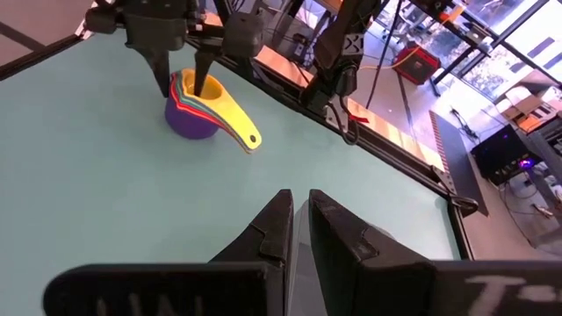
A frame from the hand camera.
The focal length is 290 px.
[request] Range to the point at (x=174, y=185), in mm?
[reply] Around 350 mm.
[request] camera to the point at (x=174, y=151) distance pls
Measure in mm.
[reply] Estimated at 379 mm.
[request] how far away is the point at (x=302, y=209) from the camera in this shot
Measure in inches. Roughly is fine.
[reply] It's 17 in away.
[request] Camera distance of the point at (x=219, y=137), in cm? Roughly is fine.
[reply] Approximately 43 cm.
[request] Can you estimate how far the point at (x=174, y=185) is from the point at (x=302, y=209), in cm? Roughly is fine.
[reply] Estimated: 18 cm.
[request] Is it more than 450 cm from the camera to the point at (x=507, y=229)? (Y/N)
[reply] N
